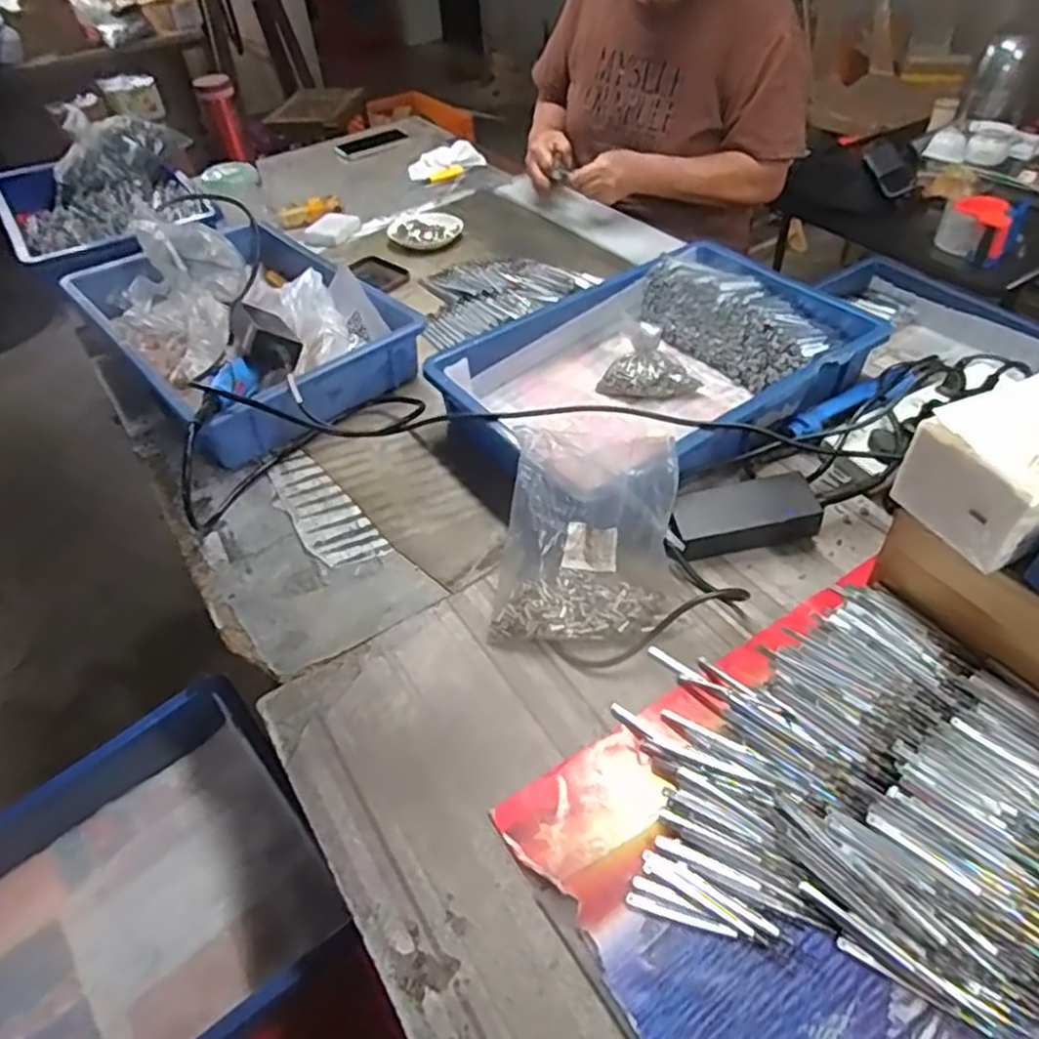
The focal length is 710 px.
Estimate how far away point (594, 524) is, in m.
0.536
